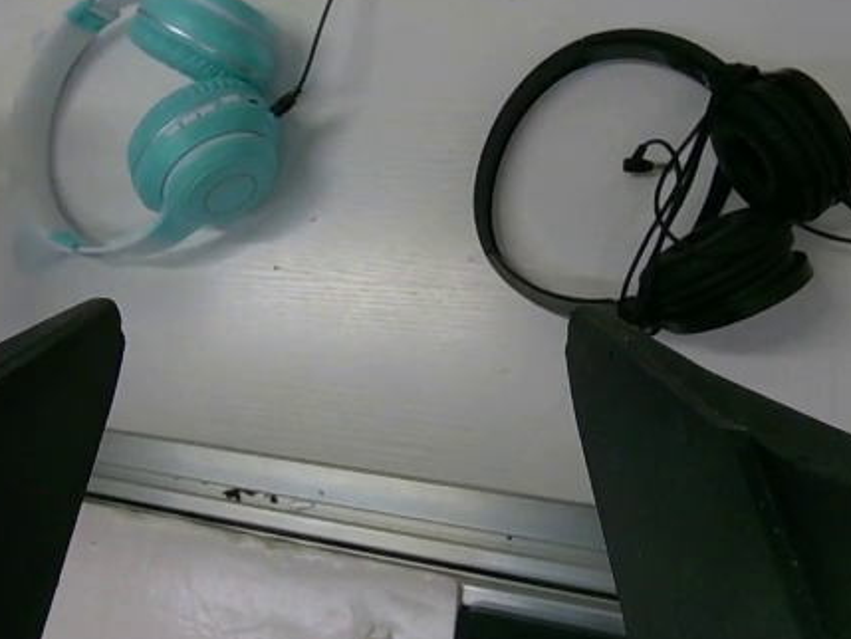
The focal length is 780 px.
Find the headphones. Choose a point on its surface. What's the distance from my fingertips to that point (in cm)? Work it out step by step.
Where the fingertips would meet: pixel (339, 319), depth: about 14.9 cm
Headphones: pixel (786, 153), depth: about 32.6 cm
Ahead = object depth - fingertip depth = 32.6 - 14.9 = 17.7 cm
Right of the fingertips: about 18.1 cm
Down from the fingertips: about -4.6 cm
Straight-line distance = sqrt(ahead^2 + right^2 + down^2) = sqrt(17.7^2 + 18.1^2 + (-4.6)^2) = 25.7 cm
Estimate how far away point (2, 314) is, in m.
0.521
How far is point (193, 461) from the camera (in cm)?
45.4
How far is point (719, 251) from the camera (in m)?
0.335
